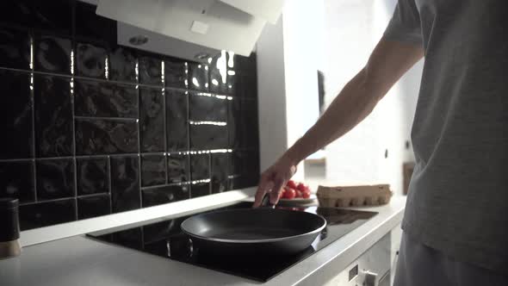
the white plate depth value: 1.53 m.
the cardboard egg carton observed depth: 1.49 m.
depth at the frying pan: 1.17 m.
